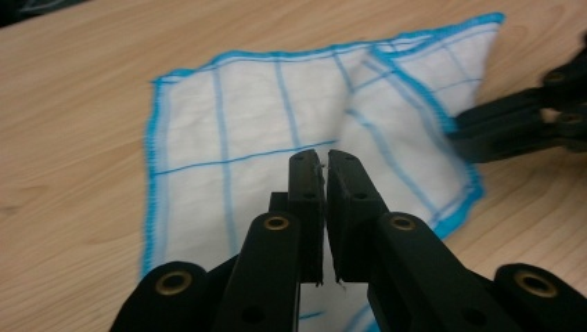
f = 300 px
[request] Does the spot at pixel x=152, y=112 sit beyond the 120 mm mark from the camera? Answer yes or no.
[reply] yes
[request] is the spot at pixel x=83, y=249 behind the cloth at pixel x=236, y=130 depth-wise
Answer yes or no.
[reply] no
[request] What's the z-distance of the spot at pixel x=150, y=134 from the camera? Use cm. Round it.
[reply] 20 cm
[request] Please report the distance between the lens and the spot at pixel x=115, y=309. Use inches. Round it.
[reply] 6 in
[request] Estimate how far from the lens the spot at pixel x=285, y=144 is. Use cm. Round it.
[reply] 19 cm
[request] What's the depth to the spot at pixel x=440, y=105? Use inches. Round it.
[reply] 8 in
